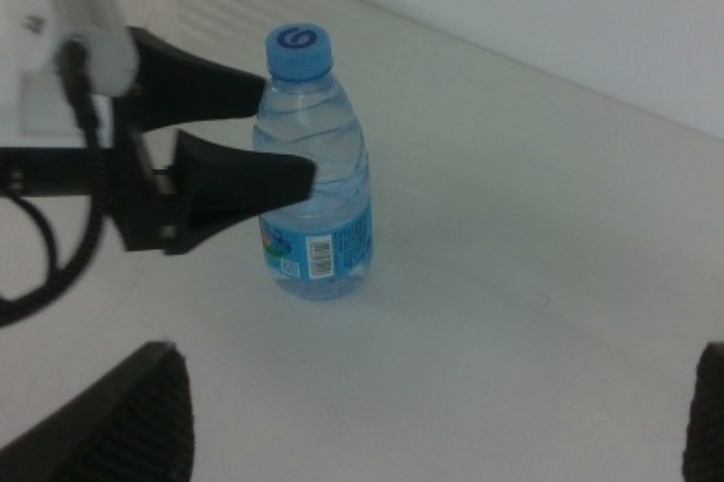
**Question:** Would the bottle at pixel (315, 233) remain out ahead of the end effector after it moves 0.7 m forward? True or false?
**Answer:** False

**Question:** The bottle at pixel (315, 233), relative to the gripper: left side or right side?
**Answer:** Left

